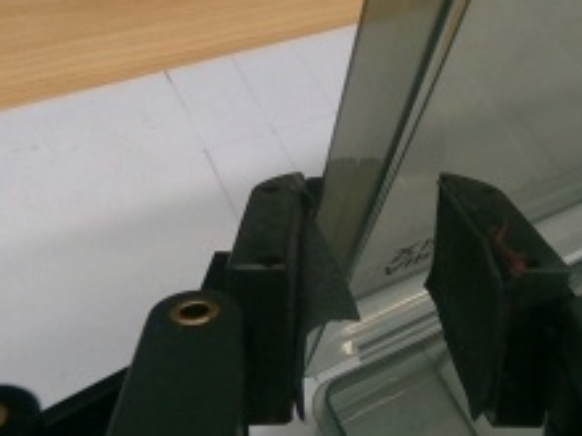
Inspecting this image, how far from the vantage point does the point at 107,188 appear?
0.737ft

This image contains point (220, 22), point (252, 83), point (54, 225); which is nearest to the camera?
point (54, 225)

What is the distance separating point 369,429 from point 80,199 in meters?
0.134

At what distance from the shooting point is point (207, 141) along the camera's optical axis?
0.241 m

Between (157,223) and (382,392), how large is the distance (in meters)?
0.101

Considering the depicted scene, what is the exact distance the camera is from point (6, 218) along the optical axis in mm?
215

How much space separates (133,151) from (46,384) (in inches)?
3.73

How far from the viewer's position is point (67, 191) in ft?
0.731

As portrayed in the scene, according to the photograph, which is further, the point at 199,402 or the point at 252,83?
the point at 252,83

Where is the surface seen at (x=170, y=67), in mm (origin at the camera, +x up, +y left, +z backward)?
(76, 60, -289)

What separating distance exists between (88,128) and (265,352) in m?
0.190

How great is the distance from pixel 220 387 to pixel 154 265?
6.10 inches

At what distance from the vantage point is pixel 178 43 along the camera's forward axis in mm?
298

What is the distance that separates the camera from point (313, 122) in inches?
9.86

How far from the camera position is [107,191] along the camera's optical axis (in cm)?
22.4

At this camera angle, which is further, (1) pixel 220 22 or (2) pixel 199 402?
(1) pixel 220 22

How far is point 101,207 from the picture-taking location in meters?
0.220

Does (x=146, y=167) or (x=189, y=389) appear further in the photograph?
(x=146, y=167)

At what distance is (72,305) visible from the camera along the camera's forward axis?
0.652 feet

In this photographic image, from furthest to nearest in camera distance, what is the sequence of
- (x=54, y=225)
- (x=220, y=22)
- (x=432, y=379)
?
(x=220, y=22), (x=54, y=225), (x=432, y=379)

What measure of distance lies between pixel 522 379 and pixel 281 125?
7.37 inches

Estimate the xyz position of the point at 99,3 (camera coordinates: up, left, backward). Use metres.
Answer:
(0.116, 0.104, -0.310)

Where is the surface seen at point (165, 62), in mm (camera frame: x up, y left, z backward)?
(79, 63, -291)
